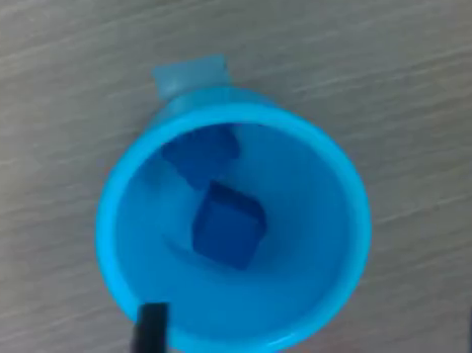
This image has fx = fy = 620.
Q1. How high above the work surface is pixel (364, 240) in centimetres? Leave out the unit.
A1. 8

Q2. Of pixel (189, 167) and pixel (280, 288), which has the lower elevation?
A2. pixel (189, 167)

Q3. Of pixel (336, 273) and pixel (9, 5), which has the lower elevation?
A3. pixel (9, 5)

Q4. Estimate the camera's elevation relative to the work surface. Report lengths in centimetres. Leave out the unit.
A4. 28

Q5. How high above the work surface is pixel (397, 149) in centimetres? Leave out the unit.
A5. 0

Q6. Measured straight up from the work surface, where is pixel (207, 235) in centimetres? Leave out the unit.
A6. 3

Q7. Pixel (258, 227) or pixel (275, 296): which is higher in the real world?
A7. pixel (275, 296)

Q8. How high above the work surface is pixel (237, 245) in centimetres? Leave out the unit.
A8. 3

